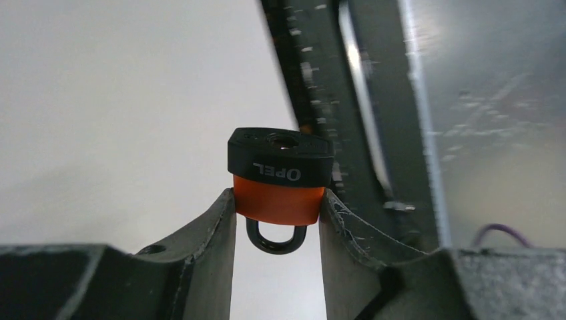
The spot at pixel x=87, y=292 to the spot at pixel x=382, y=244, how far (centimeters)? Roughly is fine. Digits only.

7

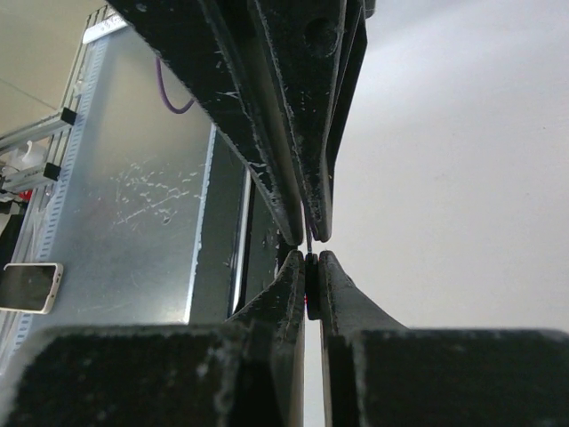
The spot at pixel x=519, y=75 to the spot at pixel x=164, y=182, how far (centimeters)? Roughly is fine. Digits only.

48

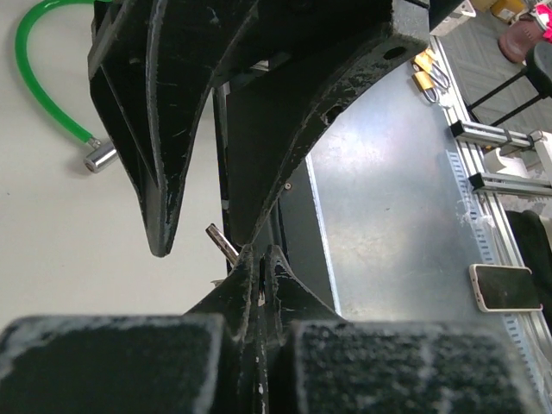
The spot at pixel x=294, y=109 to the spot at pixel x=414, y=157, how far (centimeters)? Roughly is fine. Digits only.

59

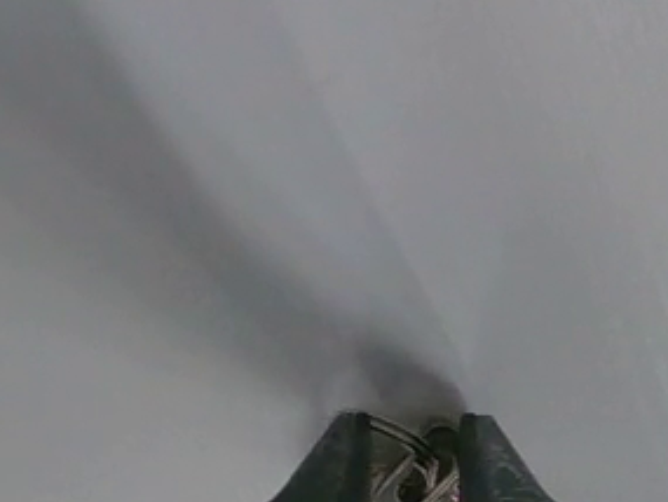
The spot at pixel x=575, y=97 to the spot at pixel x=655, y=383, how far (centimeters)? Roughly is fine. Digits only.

5

